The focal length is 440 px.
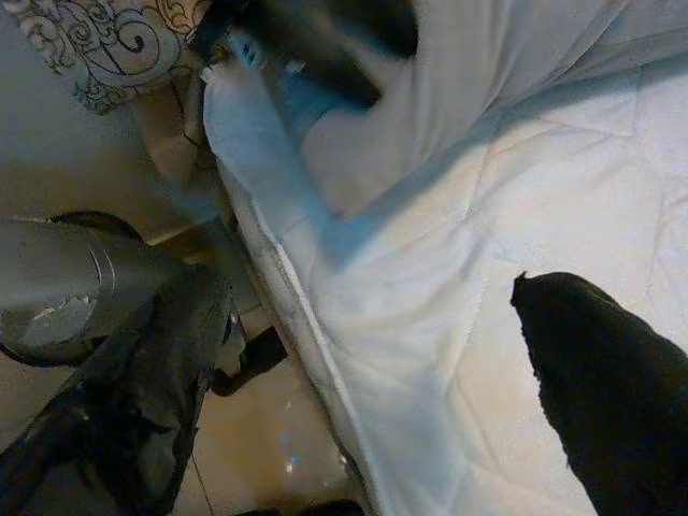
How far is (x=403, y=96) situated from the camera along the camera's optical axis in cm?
20.2

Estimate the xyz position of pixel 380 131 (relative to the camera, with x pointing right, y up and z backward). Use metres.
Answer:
(0.017, 0.060, -0.207)

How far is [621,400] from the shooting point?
0.221 ft

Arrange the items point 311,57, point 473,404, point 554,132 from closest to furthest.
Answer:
point 311,57 < point 473,404 < point 554,132

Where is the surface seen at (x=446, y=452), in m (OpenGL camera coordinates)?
(0.057, -0.108, -0.243)

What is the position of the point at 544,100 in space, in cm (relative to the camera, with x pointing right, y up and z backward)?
(13.5, 10.5, -29.2)

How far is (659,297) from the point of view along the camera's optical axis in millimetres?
239

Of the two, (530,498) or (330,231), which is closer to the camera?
(530,498)

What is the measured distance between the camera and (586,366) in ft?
0.249

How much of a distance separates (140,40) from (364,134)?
0.723 feet

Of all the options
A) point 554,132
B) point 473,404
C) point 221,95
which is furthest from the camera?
point 221,95

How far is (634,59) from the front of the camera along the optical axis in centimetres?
26.4

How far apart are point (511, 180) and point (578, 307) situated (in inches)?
8.23

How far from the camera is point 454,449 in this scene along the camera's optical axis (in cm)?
24.2

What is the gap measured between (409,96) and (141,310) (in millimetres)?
165

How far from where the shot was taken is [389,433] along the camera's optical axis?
0.262 meters

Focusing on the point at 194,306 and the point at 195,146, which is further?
the point at 195,146

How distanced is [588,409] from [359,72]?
16.8 centimetres

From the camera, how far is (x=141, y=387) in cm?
6.2

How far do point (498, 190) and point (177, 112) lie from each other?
0.971 feet

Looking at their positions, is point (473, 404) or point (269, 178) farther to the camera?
point (269, 178)

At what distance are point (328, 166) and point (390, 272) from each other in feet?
0.284

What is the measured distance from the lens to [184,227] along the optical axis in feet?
2.869
